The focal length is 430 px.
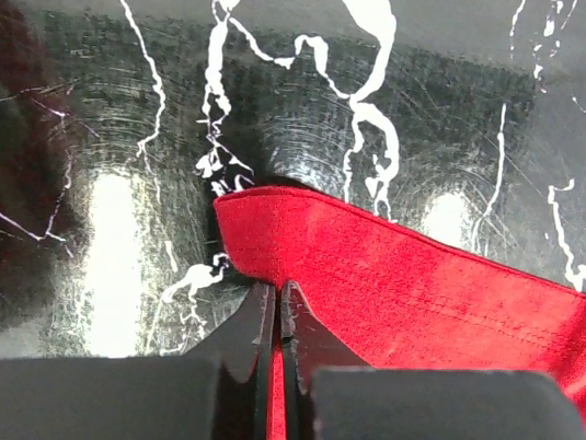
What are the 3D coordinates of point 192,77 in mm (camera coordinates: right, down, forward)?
(-30, -43, 129)

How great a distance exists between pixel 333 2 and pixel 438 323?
0.121 m

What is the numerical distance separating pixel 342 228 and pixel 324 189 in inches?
0.59

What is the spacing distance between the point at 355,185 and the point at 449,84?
4.5 centimetres

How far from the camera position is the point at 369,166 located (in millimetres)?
147

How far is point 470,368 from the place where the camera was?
0.033 metres

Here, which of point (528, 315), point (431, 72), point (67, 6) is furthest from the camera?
point (528, 315)

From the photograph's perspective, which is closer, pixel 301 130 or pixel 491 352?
pixel 301 130

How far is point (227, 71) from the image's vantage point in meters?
0.130

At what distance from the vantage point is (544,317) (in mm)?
176

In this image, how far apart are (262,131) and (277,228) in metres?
0.032

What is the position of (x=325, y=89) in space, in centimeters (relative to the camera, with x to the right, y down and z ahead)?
(1.0, -4.1, 13.7)

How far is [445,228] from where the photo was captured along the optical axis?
158 millimetres

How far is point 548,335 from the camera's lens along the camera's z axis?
178 mm

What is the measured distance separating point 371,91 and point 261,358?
96 mm

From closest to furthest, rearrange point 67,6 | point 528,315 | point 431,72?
point 67,6, point 431,72, point 528,315

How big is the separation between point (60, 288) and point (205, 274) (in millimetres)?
48

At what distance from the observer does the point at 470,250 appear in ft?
0.534

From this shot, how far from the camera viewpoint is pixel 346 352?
8.3 centimetres

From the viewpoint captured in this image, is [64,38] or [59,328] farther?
[59,328]

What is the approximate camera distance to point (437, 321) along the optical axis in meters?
0.167

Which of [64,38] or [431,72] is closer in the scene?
[64,38]

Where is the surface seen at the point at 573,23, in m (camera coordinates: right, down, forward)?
(0.093, -0.065, 0.145)
